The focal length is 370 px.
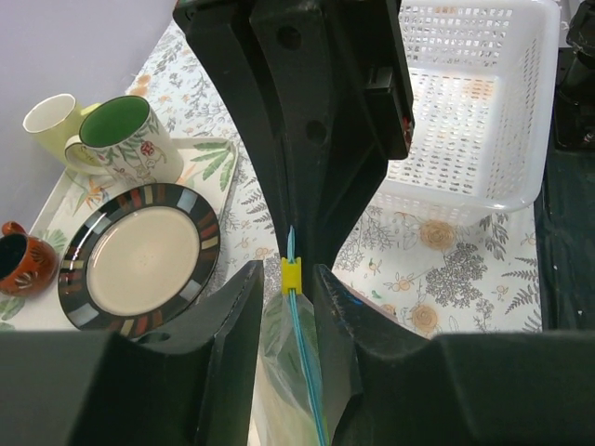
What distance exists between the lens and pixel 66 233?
0.550 m

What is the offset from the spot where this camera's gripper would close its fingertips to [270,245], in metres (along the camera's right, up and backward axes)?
(-0.025, -0.007, -0.331)

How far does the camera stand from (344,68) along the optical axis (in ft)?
0.411

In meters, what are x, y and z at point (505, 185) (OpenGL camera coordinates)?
(0.230, 0.044, -0.387)

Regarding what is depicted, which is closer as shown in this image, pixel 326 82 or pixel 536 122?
pixel 326 82

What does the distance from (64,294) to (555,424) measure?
0.537 meters

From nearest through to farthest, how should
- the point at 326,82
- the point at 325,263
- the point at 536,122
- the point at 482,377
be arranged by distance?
1. the point at 482,377
2. the point at 326,82
3. the point at 325,263
4. the point at 536,122

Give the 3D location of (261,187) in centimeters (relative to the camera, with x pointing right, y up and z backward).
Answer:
(-1.2, 1.6, -15.4)

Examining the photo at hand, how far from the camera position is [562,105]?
19.41 inches

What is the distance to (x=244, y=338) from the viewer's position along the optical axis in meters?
0.094

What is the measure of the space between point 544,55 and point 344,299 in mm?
476

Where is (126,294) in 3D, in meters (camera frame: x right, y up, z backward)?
(-0.208, -0.086, -0.463)

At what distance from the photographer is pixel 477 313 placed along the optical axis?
389mm

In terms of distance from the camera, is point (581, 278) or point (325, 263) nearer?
point (325, 263)

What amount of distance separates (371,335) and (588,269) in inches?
17.27

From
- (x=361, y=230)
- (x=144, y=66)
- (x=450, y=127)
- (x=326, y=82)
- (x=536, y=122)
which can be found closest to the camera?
(x=326, y=82)

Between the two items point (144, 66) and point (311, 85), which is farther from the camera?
point (144, 66)

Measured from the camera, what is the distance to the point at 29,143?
22.42 inches

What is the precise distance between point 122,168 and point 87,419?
0.523 metres

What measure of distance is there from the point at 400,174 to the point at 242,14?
414 mm

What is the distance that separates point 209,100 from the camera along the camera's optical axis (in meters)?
0.654

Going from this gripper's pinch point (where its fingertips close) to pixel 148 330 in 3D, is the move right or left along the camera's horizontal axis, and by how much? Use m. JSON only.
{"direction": "left", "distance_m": 0.161}

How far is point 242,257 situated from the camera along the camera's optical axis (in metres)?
0.479

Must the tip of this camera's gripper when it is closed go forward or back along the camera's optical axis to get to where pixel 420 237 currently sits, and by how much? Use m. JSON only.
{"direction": "forward", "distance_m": 0.296}

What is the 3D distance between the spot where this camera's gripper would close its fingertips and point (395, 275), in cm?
30.8

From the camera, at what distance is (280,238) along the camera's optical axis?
0.158 meters

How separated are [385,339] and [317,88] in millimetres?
83
